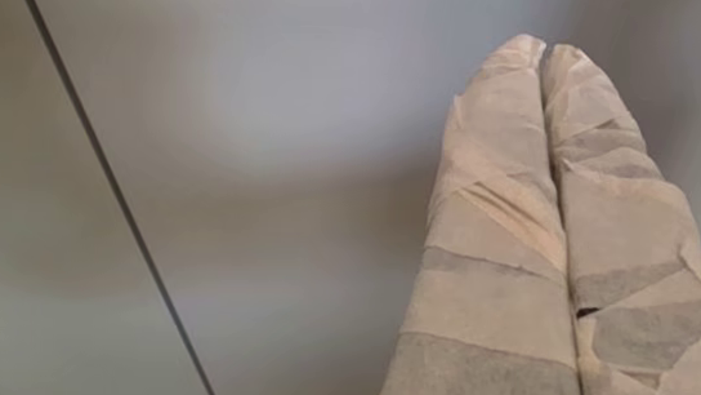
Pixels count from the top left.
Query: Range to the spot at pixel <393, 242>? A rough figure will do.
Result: 65 cm
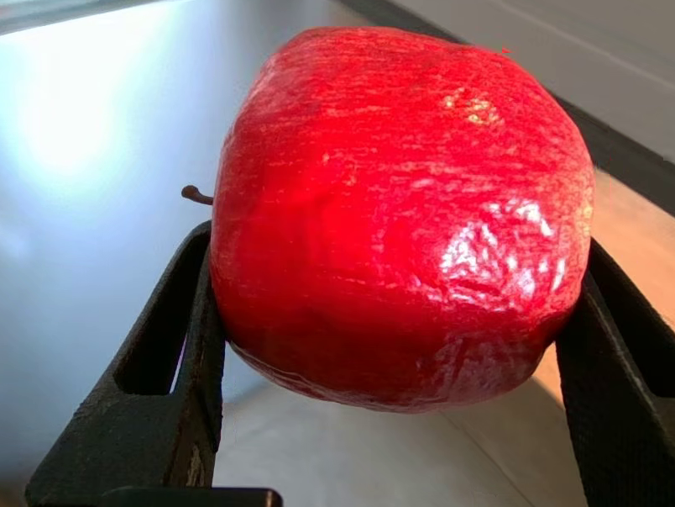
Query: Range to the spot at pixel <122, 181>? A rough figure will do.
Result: 66 cm
